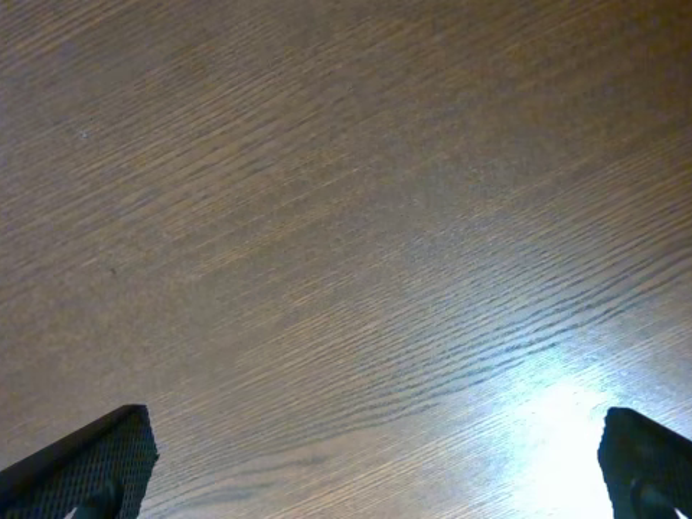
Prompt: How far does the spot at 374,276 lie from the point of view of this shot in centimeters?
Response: 27.1cm

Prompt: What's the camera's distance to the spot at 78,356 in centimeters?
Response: 27.9cm

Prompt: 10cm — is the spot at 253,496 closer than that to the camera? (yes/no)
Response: no

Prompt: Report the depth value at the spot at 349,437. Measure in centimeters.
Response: 28.8cm

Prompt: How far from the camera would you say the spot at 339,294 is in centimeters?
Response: 27.3cm

